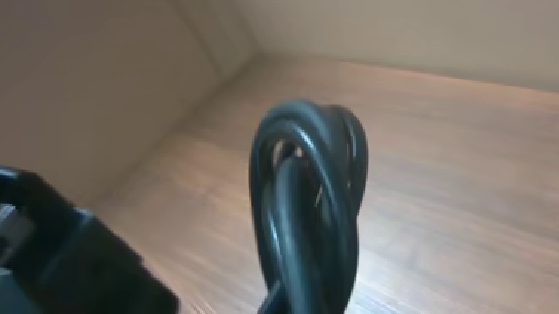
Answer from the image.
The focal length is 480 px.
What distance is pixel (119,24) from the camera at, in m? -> 0.943 m.
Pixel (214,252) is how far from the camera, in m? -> 0.714 m.
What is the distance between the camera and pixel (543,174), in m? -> 0.539 m.
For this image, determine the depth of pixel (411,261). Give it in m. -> 0.541 m.
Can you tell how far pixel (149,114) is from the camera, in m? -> 1.008 m.
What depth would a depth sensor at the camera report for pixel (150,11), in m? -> 0.970 m.
